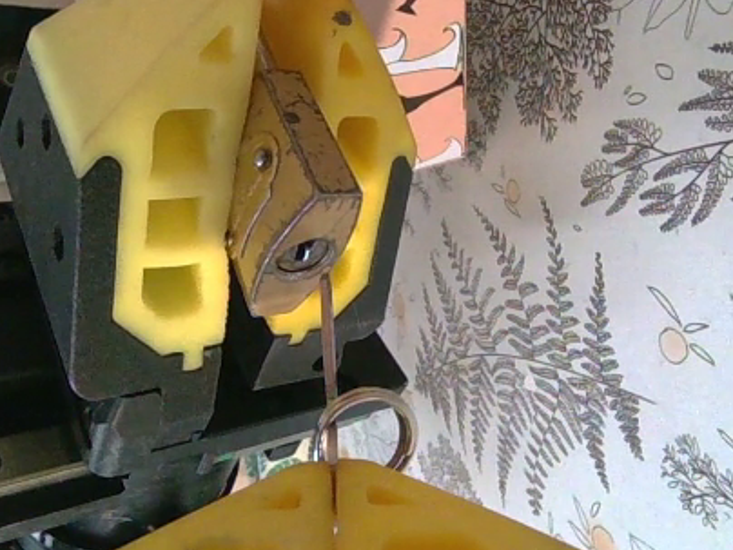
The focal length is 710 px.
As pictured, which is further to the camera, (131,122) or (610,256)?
(610,256)

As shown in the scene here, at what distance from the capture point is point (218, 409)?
5.30 inches

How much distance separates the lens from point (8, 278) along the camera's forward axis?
136 millimetres

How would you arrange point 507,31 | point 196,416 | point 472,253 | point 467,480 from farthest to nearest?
point 467,480
point 472,253
point 507,31
point 196,416

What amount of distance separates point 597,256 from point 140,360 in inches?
4.56

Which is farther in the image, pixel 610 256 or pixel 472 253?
pixel 472 253

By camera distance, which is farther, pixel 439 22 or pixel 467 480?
pixel 467 480

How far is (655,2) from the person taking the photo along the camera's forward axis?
0.15m

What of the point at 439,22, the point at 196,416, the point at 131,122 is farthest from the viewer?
the point at 439,22

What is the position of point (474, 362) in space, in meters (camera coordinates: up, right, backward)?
(-0.031, 0.038, -0.259)

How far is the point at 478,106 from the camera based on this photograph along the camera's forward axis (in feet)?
0.75

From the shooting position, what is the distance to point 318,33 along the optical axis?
10.6 cm

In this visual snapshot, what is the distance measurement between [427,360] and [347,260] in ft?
0.59

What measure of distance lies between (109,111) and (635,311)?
4.96 inches

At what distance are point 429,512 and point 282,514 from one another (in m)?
0.02

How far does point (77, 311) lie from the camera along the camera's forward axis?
102 mm

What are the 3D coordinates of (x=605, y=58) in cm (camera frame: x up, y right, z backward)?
(5.0, 5.5, -16.4)

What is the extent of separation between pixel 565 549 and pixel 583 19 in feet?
0.45

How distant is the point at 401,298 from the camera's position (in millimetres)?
326

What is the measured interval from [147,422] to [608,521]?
128 millimetres

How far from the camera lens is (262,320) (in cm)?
12.7

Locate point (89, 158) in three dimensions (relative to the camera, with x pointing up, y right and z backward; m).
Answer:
(0.016, -0.038, -0.093)

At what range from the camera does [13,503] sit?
12.1cm
